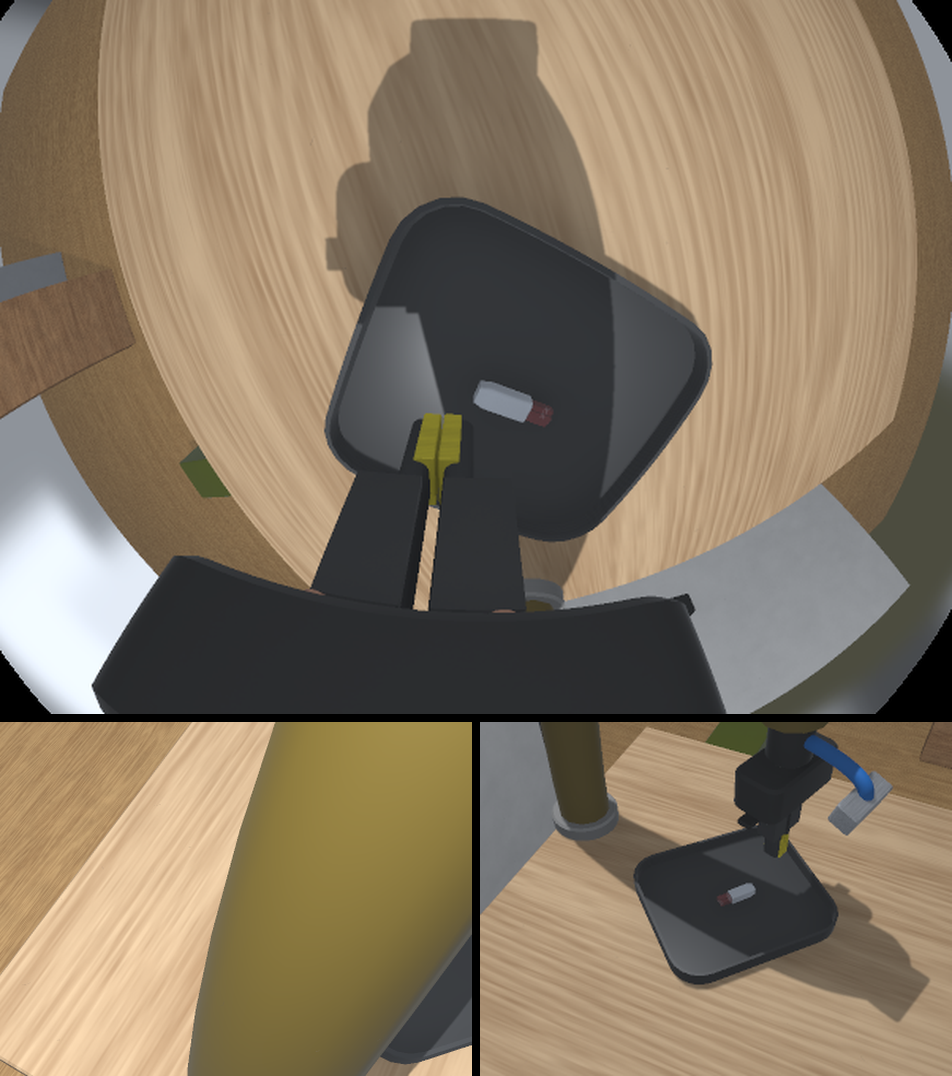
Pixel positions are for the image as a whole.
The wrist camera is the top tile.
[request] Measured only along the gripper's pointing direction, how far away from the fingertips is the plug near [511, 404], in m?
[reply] 0.062
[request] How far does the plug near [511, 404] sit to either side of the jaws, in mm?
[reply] right by 34
